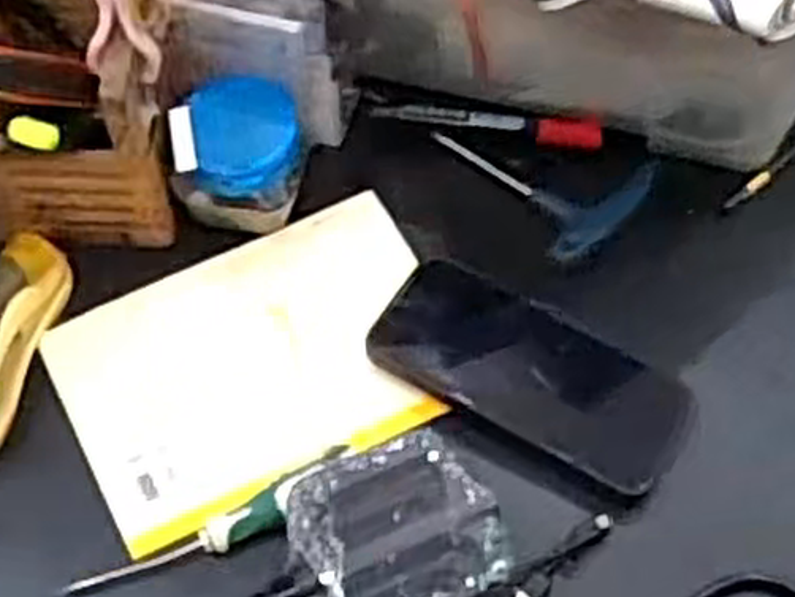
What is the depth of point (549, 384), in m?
0.624
